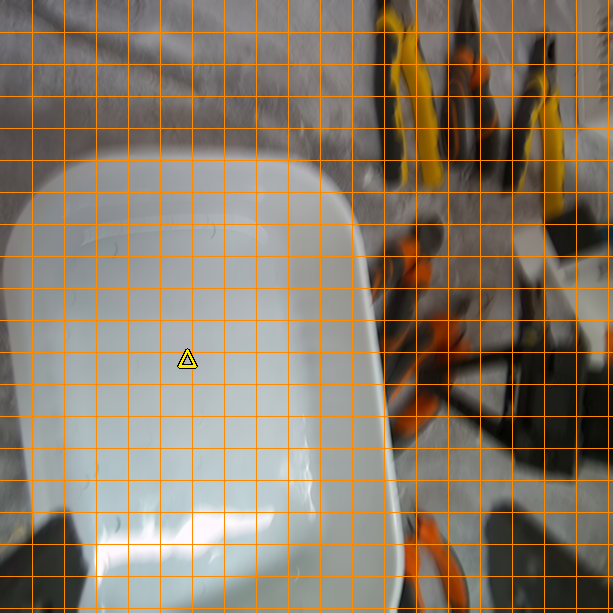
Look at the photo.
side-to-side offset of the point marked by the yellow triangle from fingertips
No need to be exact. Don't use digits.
left: fifty-four millimetres

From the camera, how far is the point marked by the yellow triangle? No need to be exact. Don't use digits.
two hundred thirty-four millimetres

